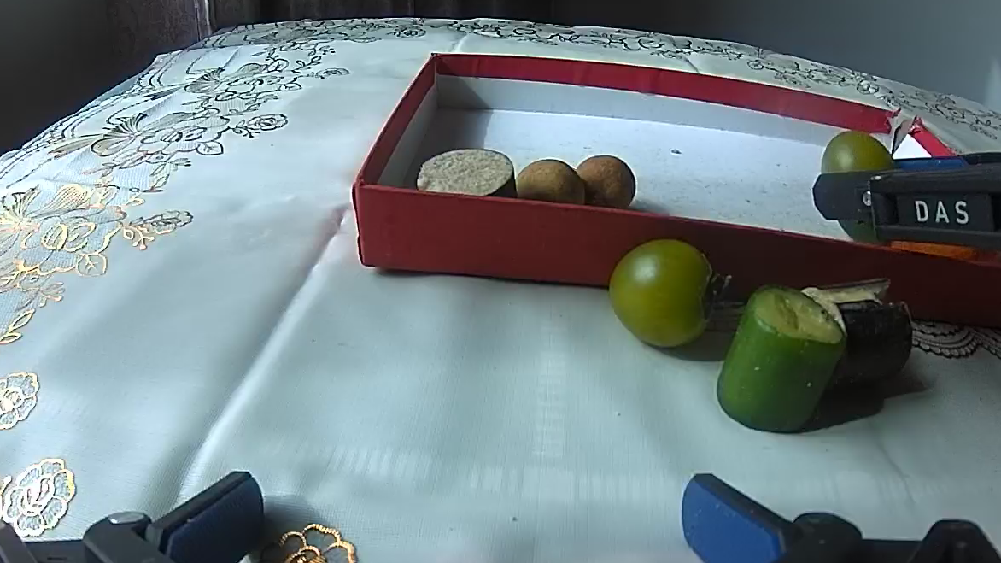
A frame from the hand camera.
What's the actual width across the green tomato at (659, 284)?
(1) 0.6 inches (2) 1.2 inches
(2)
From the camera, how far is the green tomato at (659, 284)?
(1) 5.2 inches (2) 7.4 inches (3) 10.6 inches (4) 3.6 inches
(2)
